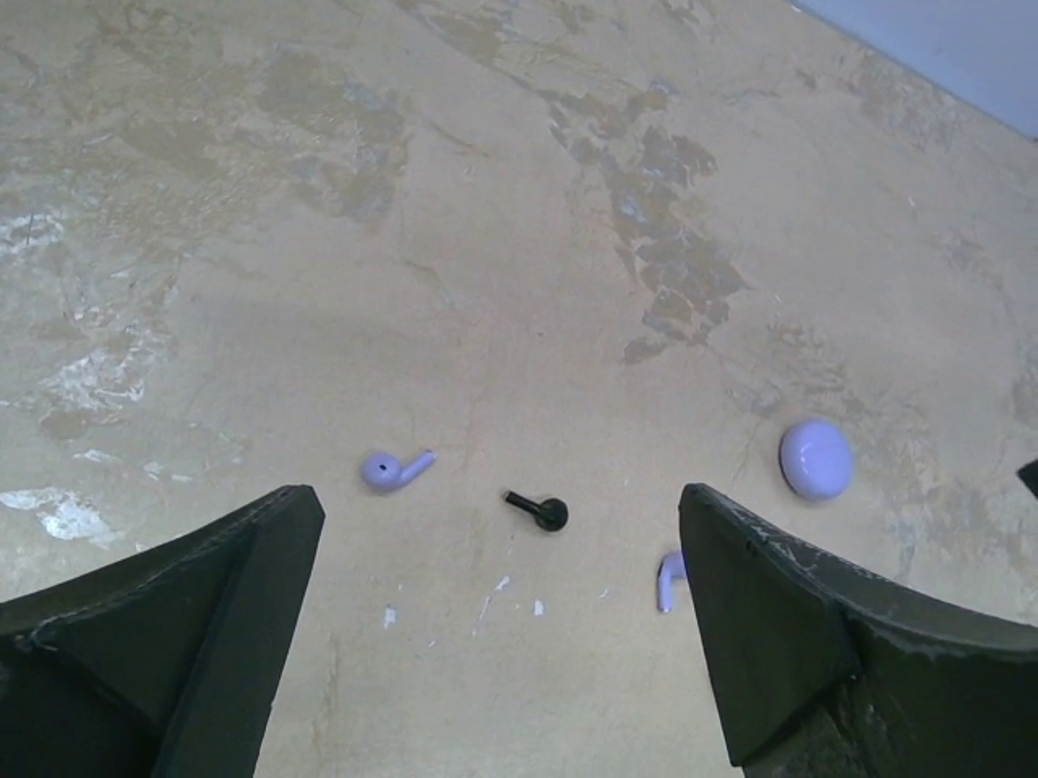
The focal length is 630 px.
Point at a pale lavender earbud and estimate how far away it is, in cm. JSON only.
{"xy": [383, 474], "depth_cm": 27.2}
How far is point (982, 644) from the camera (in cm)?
6.1
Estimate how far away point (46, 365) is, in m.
0.234
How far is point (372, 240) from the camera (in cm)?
30.3
